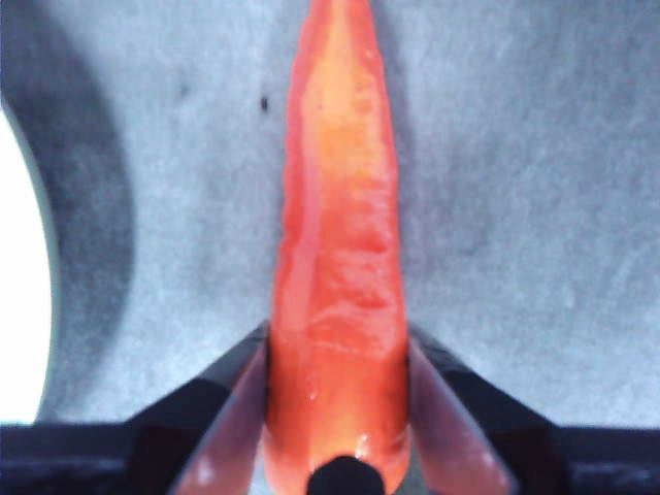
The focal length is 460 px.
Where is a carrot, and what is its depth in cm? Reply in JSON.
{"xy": [335, 249], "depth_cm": 10.8}
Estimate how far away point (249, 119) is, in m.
0.140
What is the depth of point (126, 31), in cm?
14.0
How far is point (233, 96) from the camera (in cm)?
13.9
